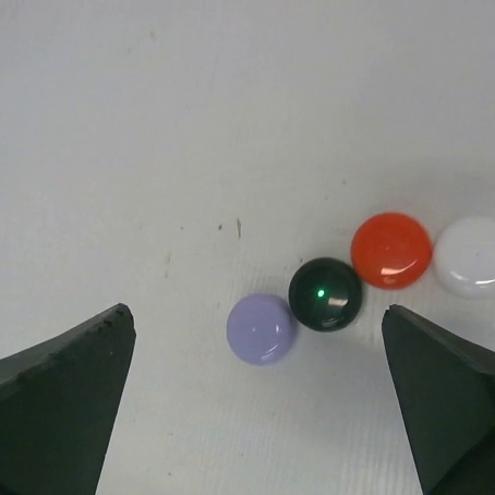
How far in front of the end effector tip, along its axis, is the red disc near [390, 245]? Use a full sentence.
In the gripper's forward direction, the gap from the tips to the red disc near [390, 245] measures 0.093 metres.
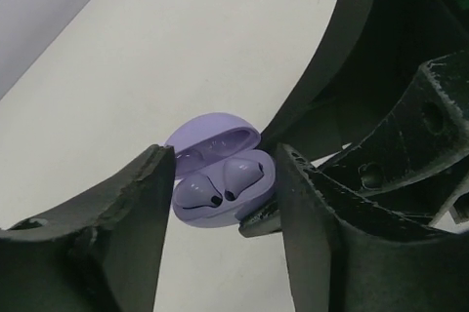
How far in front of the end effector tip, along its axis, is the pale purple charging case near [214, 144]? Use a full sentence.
In the gripper's forward direction, the gap from the tips to the pale purple charging case near [214, 144] measures 0.007 metres.
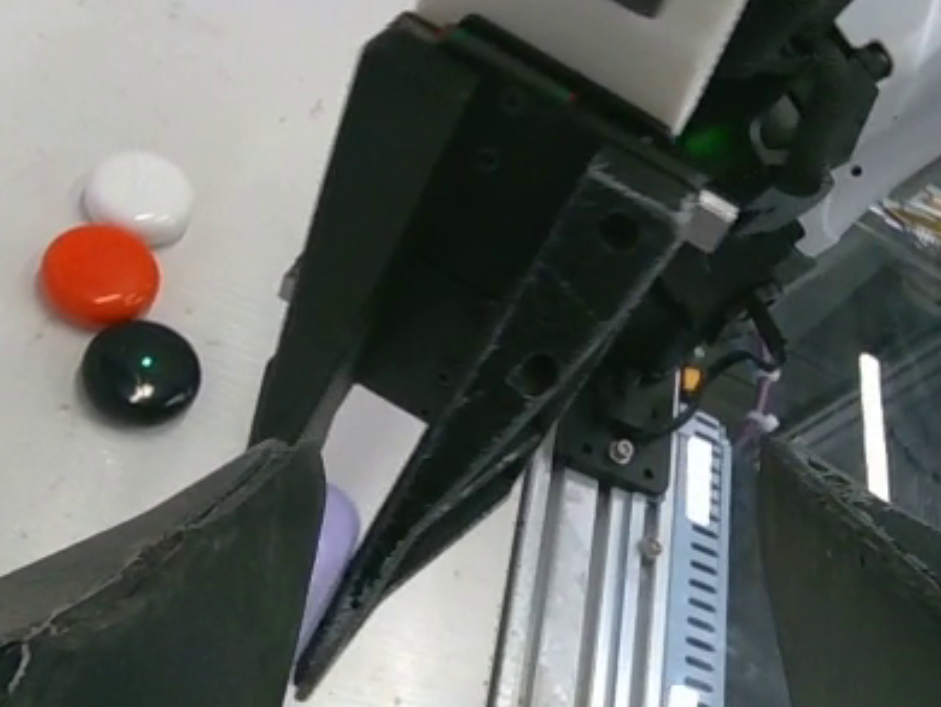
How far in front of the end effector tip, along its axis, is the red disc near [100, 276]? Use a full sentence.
In the gripper's forward direction, the gap from the tips to the red disc near [100, 276] measures 0.204 metres.
